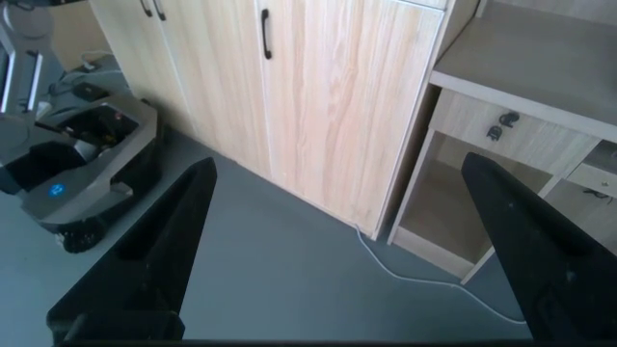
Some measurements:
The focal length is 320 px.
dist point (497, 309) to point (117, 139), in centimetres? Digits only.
143

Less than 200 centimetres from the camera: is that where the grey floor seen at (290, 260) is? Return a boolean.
true

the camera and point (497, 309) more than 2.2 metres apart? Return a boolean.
false

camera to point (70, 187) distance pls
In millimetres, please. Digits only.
982

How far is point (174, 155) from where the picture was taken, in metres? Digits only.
1.33

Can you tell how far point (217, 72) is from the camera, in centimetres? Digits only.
98

